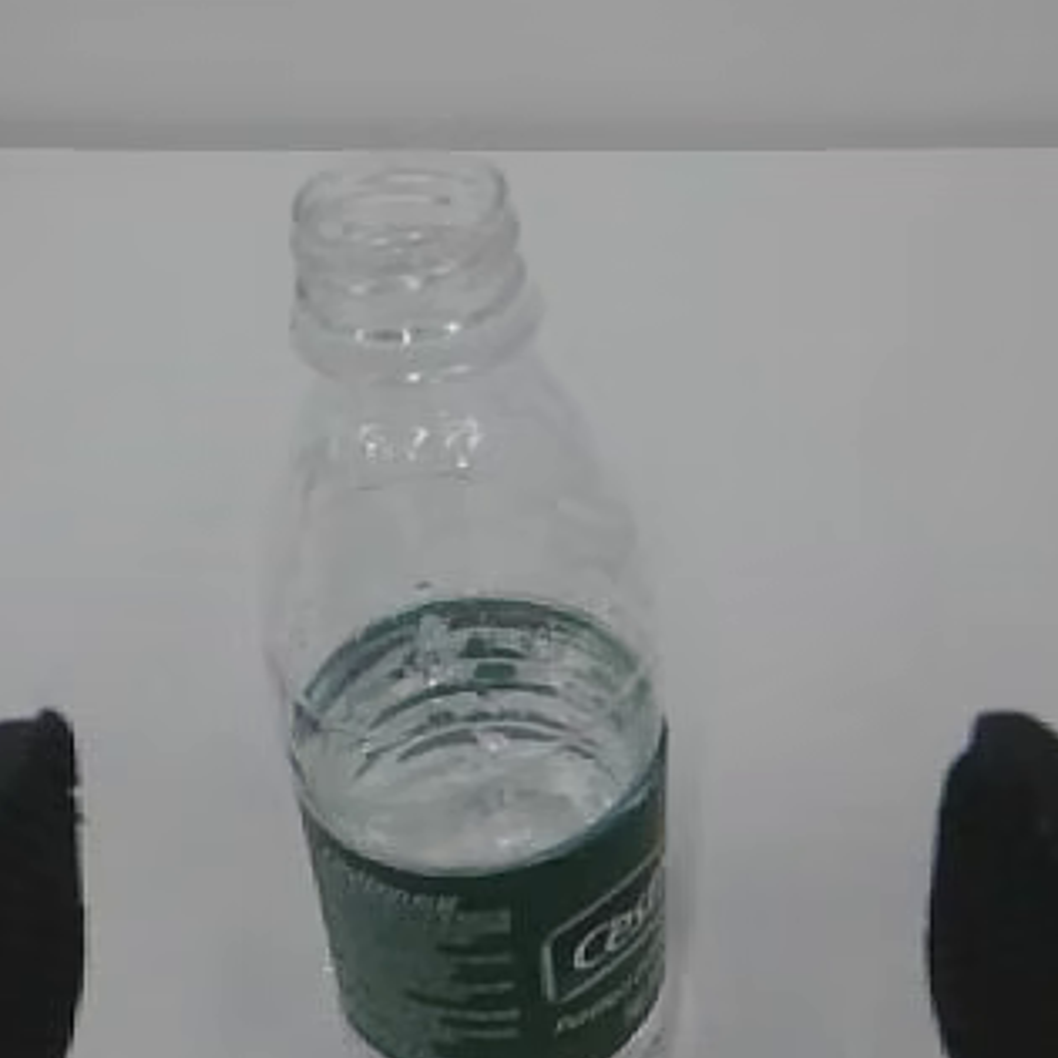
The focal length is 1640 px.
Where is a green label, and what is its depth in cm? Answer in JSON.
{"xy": [485, 979], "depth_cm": 24.9}
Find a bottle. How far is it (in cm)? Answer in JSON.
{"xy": [455, 616], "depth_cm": 23.1}
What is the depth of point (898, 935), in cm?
31.6
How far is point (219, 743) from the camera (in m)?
0.368
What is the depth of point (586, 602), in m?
0.236
